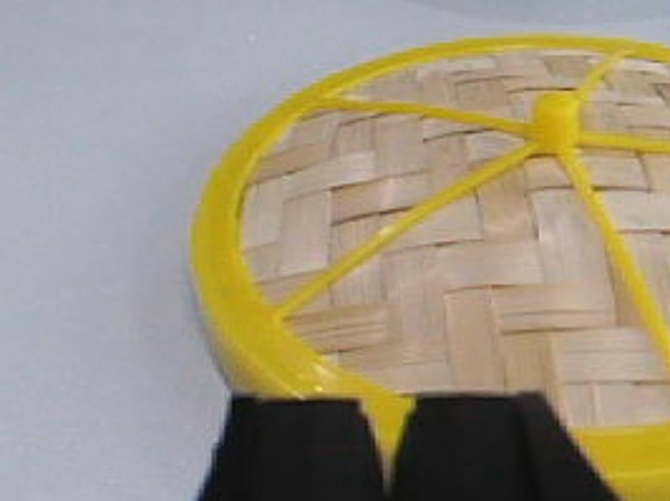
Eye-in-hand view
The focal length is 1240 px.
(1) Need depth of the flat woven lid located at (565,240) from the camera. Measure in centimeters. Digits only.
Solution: 34.3
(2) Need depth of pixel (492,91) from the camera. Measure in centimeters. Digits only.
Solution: 41.0
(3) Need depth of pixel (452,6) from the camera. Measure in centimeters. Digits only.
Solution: 53.9
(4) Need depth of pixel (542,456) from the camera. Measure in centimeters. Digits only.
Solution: 10.2
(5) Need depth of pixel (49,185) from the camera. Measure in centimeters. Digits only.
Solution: 44.5
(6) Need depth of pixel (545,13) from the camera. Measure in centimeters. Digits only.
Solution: 53.0
